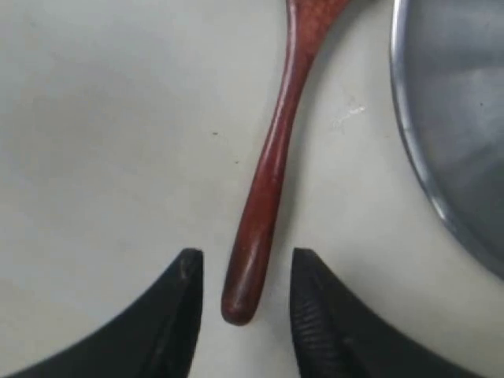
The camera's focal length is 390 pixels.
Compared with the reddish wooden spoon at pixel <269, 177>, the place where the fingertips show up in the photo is lower.
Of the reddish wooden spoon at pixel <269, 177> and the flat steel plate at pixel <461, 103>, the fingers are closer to the reddish wooden spoon.
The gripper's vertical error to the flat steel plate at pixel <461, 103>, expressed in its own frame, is 4.6 cm up.
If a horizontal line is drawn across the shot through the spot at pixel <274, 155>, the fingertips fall below it.
